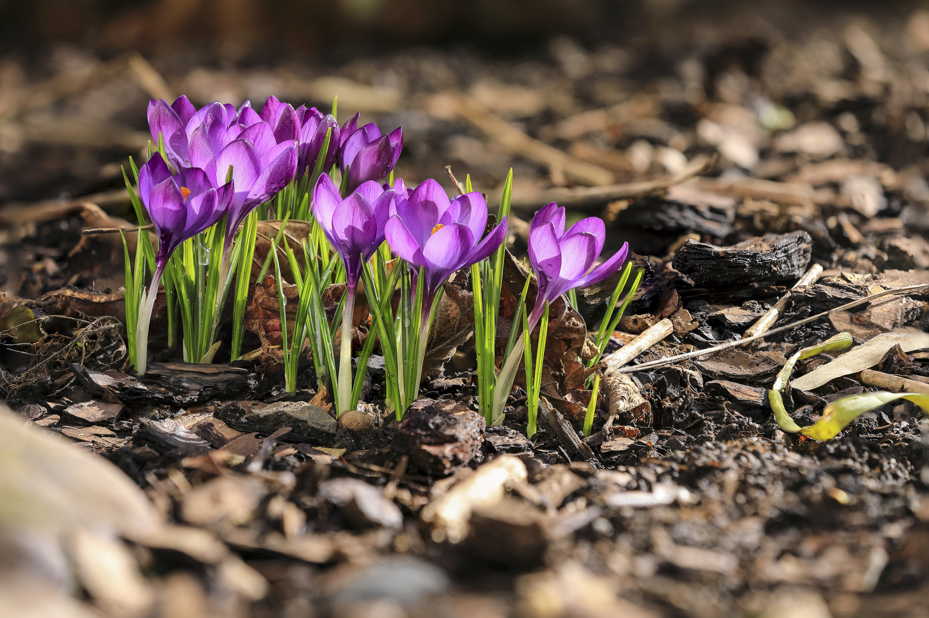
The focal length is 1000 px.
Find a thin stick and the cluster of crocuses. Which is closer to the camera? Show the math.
Thin stick: pixel (782, 303), depth ≈ 53.1 cm
Cluster of crocuses: pixel (348, 220), depth ≈ 40.9 cm
Compare the depths: 40.9 < 53.1
Closer: cluster of crocuses
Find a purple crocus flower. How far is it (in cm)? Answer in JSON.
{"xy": [352, 246], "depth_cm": 41.7}
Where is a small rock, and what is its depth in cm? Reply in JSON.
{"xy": [393, 583], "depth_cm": 31.3}
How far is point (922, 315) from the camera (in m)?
0.520
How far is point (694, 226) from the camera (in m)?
0.653
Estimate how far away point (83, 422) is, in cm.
46.2
